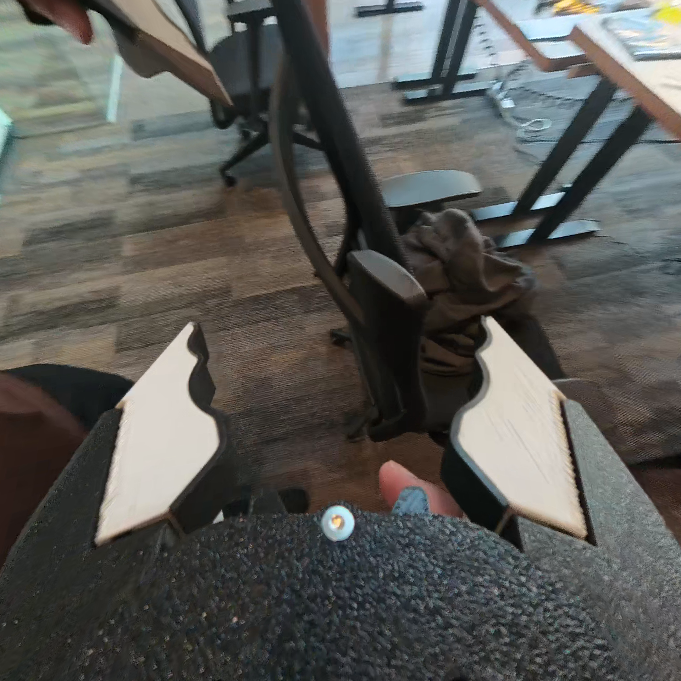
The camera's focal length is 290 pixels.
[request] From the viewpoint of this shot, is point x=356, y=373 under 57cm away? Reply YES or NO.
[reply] NO
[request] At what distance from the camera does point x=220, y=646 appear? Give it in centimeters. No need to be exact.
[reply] About 4cm.
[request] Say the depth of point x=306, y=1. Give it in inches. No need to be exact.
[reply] Maybe 58in.
